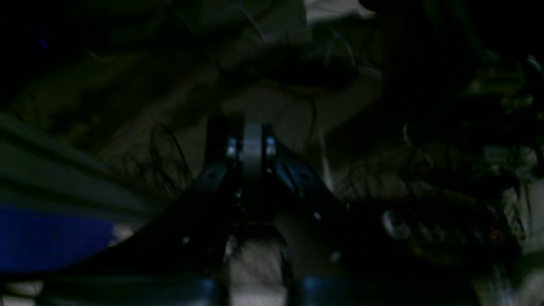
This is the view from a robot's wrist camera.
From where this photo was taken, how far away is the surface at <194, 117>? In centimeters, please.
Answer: ~73.6 cm
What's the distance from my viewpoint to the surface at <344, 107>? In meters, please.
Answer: ~0.705 m
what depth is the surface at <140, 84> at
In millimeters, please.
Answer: ~777 mm
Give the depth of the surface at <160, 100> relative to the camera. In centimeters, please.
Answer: ~75.8 cm
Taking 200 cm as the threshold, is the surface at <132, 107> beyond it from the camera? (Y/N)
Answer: N
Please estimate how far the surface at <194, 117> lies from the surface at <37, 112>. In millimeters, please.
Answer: ~531 mm
